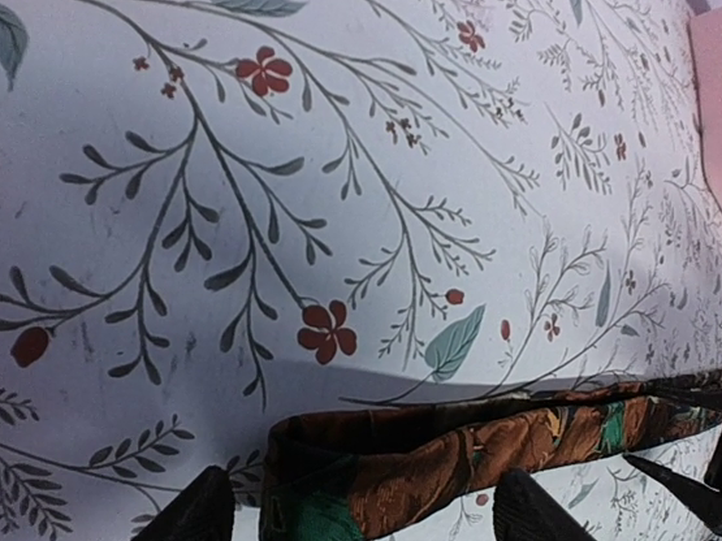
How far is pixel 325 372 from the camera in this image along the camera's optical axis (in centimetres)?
12.5

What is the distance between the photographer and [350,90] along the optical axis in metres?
0.128

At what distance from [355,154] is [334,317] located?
0.160 feet

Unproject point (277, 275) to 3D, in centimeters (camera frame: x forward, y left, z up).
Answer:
(11.7, 2.2, -0.1)

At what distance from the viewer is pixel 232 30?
108 mm

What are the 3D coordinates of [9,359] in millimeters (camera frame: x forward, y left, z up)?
(80, 83, -21)

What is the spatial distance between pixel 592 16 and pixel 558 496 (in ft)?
0.904

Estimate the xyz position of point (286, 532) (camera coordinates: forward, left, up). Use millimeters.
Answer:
(100, 19, -68)

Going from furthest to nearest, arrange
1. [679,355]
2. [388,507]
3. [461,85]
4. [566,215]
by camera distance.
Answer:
[679,355] > [566,215] > [461,85] > [388,507]

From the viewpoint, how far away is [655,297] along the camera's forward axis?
249mm

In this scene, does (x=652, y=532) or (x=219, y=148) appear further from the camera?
(x=652, y=532)

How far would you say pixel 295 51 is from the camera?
11.8 centimetres

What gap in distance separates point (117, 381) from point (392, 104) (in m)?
0.114

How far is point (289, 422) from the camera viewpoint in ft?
0.389

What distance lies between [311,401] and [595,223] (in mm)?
166

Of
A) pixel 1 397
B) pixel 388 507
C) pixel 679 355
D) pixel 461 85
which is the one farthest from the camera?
pixel 679 355

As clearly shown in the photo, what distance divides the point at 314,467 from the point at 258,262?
0.056 meters

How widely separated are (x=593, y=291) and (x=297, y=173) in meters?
0.162

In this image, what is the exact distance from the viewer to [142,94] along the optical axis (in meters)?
0.096

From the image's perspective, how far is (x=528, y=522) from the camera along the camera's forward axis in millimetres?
72

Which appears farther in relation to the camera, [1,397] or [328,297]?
[328,297]

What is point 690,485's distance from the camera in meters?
0.193

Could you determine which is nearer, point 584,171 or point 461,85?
point 461,85
